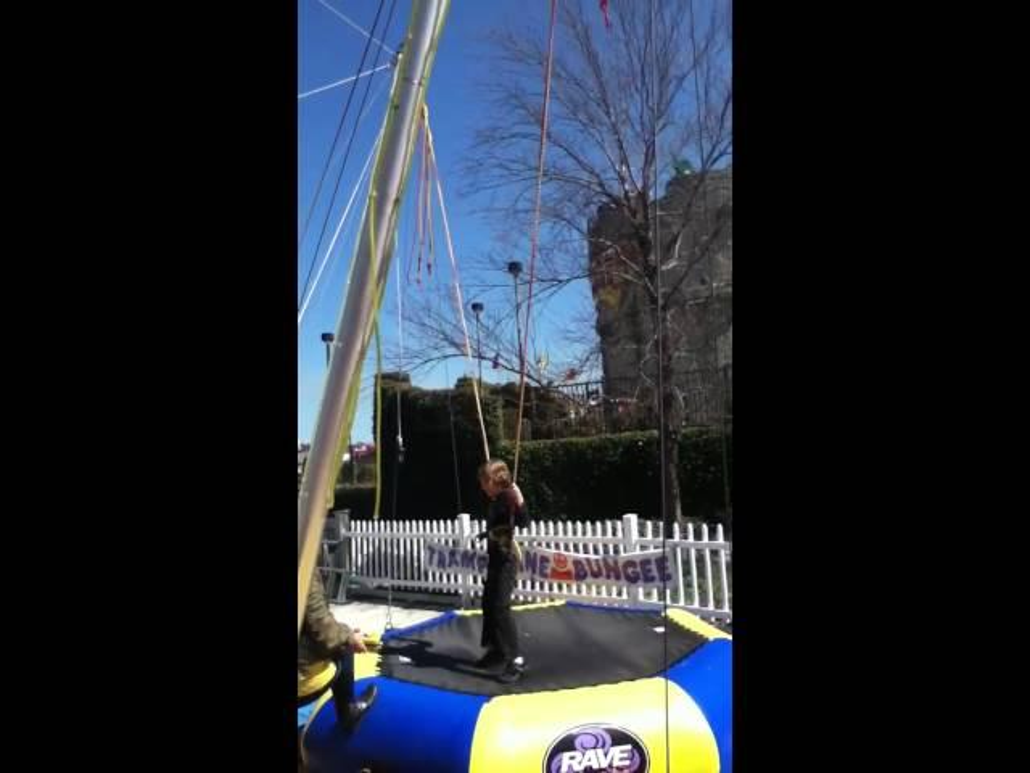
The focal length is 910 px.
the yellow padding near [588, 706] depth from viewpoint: 178 inches
